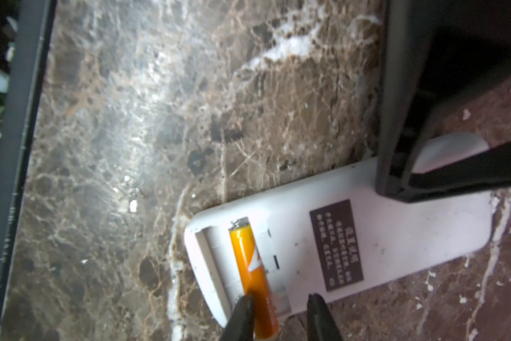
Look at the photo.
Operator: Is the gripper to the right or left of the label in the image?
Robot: left
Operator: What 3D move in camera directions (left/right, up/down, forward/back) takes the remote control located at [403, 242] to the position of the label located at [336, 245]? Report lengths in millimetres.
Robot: left by 30, down by 0 and back by 4
